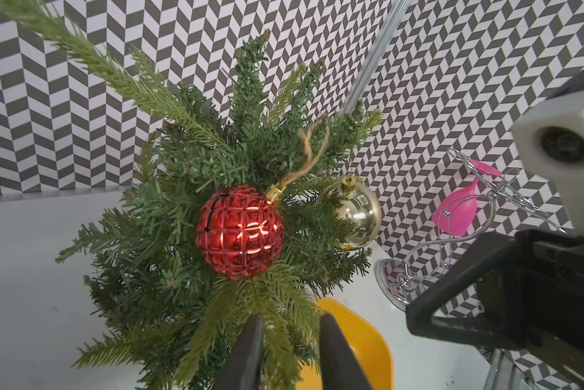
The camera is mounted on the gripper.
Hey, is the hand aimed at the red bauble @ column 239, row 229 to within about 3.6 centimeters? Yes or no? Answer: yes
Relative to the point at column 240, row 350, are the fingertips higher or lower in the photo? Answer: higher
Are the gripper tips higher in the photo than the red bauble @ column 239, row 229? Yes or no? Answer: no
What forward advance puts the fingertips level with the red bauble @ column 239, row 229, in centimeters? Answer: 5.1 centimeters
